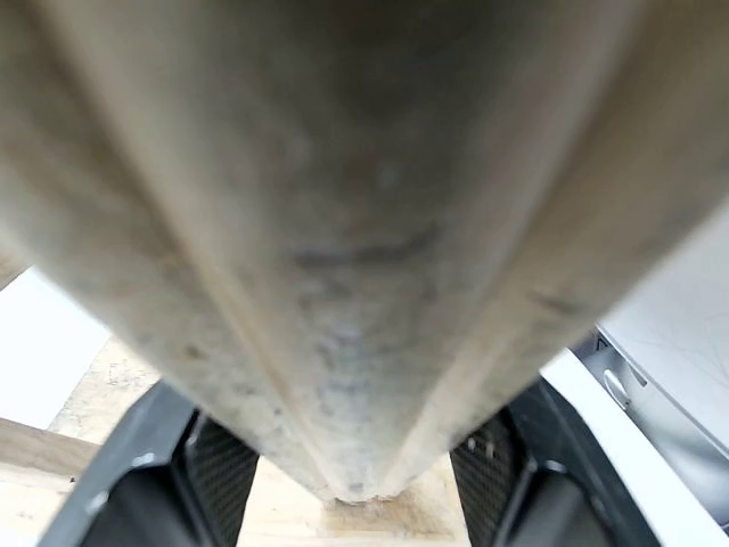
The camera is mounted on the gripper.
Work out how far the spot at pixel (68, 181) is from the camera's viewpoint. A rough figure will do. The range from the camera to the spot at pixel (68, 181) is 1in.
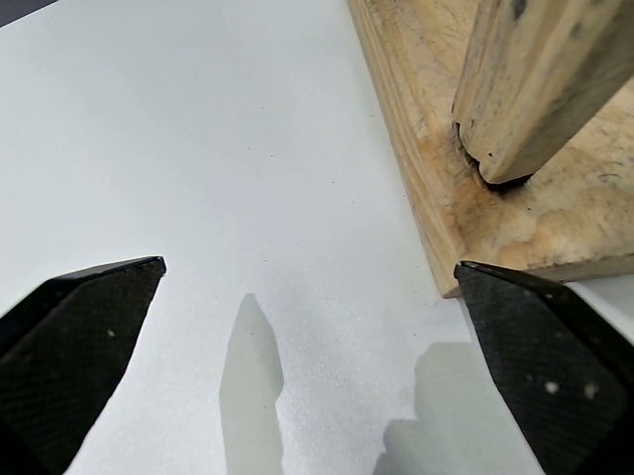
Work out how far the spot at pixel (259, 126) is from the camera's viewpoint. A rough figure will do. The range from the camera to the spot at pixel (259, 126) is 7in.
